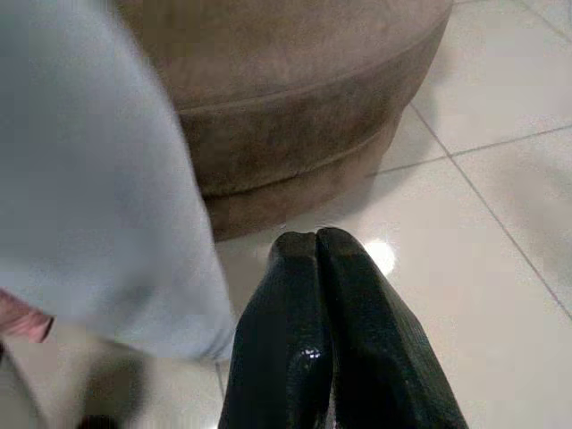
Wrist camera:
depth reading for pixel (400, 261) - 0.654 m
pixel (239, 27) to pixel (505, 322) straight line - 0.592 m
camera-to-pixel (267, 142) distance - 0.412 m
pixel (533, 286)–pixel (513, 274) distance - 0.034 m
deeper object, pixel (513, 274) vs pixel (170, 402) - pixel (513, 274)
